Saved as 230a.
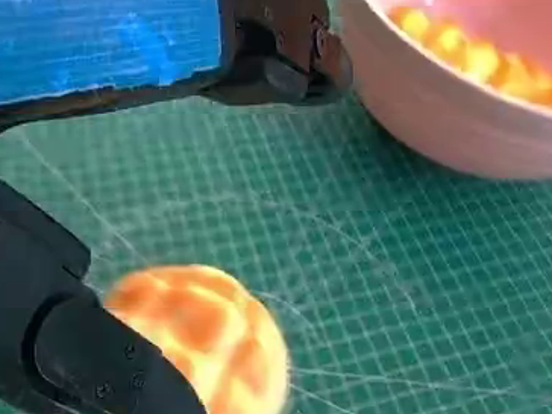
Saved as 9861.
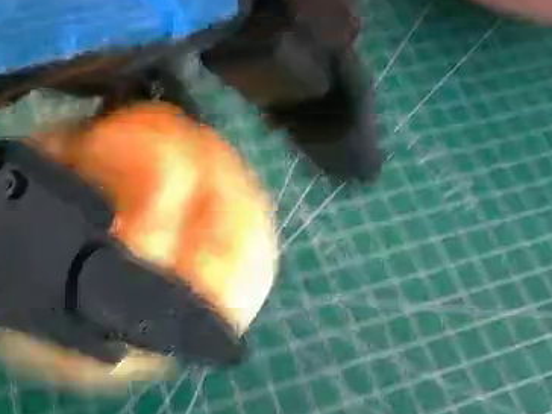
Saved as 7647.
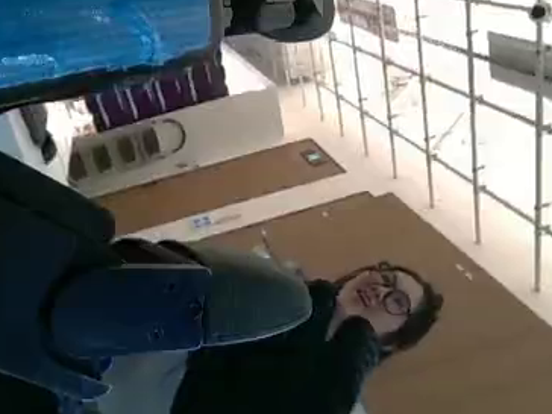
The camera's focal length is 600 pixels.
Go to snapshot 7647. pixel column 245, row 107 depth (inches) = 185.0
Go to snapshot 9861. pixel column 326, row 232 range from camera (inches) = 7.6
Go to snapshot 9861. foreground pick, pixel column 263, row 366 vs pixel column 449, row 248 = pixel column 263, row 366
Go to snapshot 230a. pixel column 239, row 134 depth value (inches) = 13.4
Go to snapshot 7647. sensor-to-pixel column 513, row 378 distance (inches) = 95.8
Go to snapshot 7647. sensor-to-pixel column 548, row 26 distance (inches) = 118.2
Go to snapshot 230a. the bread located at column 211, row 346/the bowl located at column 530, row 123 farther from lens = bowl
